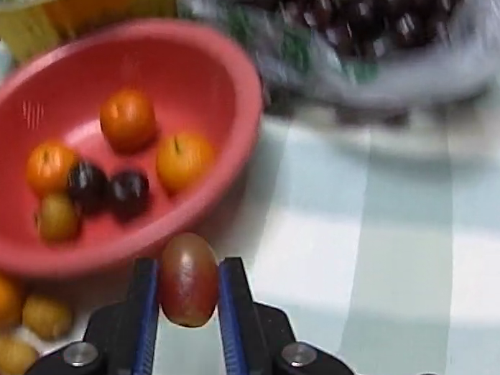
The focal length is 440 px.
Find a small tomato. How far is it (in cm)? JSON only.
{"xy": [187, 289], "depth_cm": 12.0}
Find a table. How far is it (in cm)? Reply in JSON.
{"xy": [473, 237], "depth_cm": 20.1}
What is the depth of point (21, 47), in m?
0.357
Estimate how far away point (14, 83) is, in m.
0.299
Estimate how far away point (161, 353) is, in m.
0.204
